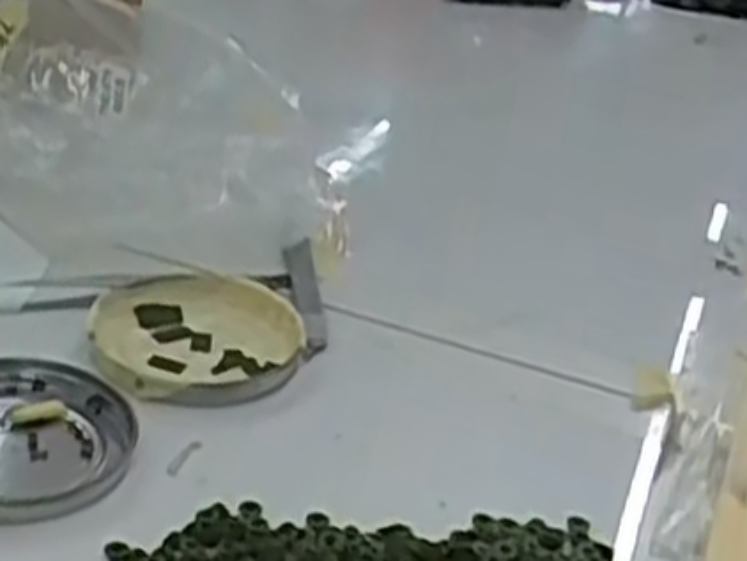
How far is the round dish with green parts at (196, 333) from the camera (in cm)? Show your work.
Edges: (88, 340), (306, 340)
Actual span ≈ 8.2 cm
Span in pixels = 306 − 88 = 218 px
Focal length ≈ 1280 px
Distance from the camera = focal length × actual span ÷ span in pixels = 1280 × 8.2 ÷ 218 = 48.1 cm
